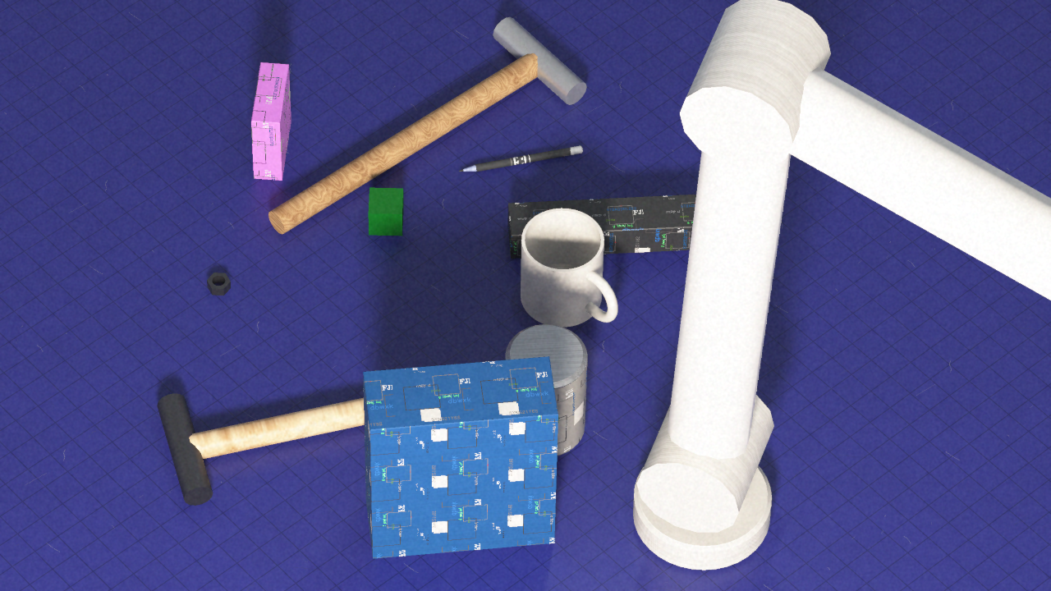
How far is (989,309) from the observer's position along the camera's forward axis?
14.589ft

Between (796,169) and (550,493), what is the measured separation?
0.511 m

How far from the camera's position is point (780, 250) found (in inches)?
176.72

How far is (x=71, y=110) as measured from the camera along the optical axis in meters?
4.588

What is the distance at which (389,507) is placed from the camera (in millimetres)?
4200

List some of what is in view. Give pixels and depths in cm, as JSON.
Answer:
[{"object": "pen", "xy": [524, 159], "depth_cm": 454.7}]

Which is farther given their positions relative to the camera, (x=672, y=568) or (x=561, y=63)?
(x=561, y=63)

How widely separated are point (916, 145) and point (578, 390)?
57.8 cm

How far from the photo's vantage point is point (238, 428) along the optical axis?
4316 millimetres

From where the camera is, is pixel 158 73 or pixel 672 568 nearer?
pixel 672 568

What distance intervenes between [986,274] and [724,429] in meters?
0.452

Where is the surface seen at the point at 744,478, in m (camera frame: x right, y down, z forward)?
(0.193, 0.161, 4.182)

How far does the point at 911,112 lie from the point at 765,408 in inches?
19.55

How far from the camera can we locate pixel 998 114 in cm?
460.0

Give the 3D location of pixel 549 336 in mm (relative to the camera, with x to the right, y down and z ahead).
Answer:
(22, 37, 4280)

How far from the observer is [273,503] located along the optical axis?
4.295 m

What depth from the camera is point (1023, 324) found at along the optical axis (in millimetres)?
4436
